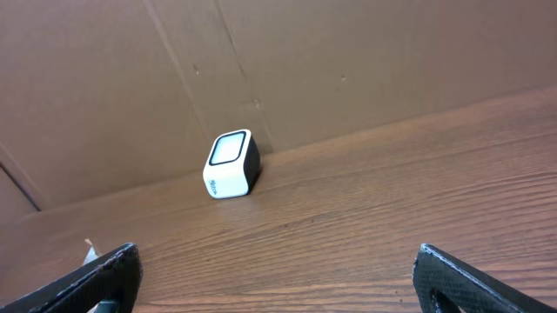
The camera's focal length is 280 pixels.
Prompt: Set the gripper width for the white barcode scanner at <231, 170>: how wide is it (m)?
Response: 0.116 m

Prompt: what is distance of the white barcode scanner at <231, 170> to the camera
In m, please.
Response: 0.514 m

